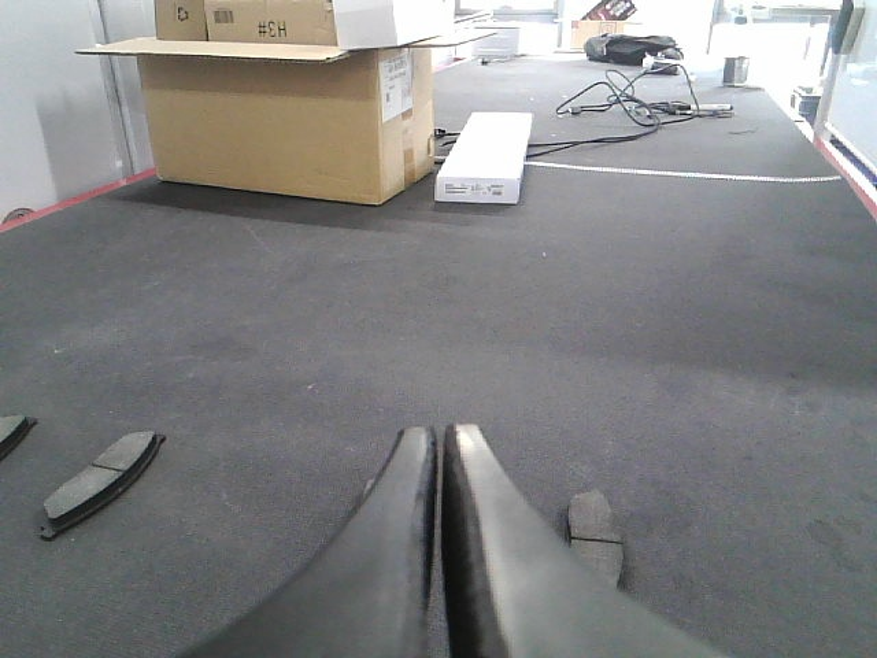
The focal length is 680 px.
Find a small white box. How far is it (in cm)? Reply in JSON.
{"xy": [483, 170], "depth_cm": 113.5}
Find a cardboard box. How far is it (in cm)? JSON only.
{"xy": [181, 21], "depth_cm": 116.3}
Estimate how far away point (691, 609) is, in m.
0.406
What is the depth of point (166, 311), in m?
0.774
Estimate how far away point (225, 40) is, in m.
1.129
